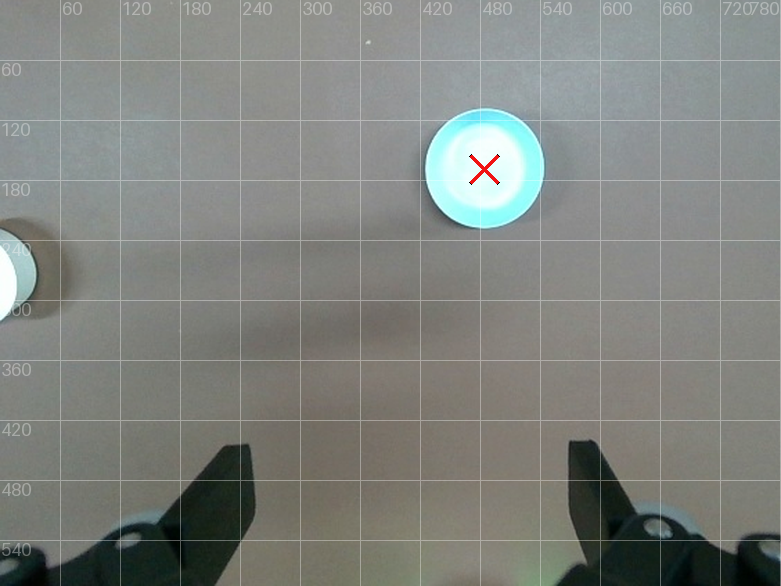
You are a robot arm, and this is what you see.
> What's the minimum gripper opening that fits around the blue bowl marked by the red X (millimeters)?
About 127 mm.
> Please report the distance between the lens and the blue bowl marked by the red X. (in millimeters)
Its depth is about 585 mm.
